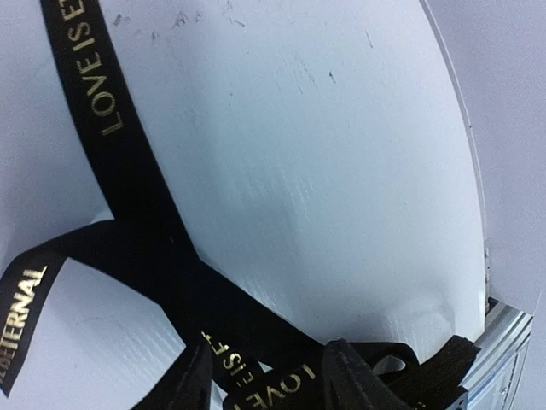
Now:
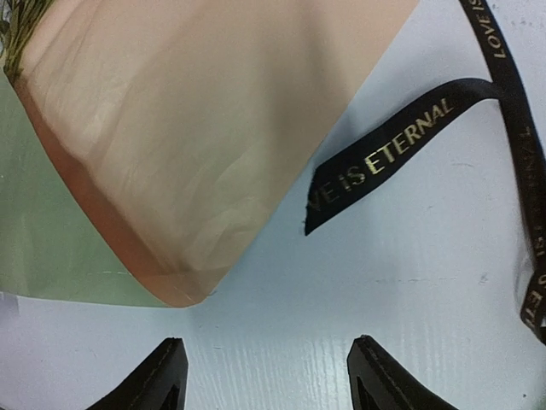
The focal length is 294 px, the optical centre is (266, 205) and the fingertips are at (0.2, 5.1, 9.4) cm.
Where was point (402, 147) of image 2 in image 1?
[16, 333]
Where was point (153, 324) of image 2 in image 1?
out of view
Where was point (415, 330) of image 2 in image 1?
out of view
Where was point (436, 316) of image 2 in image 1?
out of view
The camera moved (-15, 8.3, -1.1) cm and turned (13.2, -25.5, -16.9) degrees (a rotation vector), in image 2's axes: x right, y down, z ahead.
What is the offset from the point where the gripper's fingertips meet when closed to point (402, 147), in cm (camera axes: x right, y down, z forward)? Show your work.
Same point in image 1: (16, 333)
Lens distortion: too large to triangulate
Estimated depth ≈ 13.4 cm
Right of the camera ≈ 6.7 cm
Down from the camera ≈ -2.9 cm
From the fingertips = (right, down, depth) - fingertips = (6.7, -2.9, 13.4) - (0.2, 5.1, 9.4) = (6.5, -8.0, 4.0) cm
Would the fingertips close on that exact spot? no
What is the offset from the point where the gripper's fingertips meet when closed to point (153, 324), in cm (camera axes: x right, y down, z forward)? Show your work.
Same point in image 1: out of view, so can't triangulate
Estimated depth ≈ 16.1 cm
Right of the camera ≈ -6.9 cm
Down from the camera ≈ 7.2 cm
From the fingertips = (right, down, depth) - fingertips = (-6.9, 7.2, 16.1) - (0.2, 5.1, 9.4) = (-7.1, 2.1, 6.7) cm
Would the fingertips close on that exact spot? no
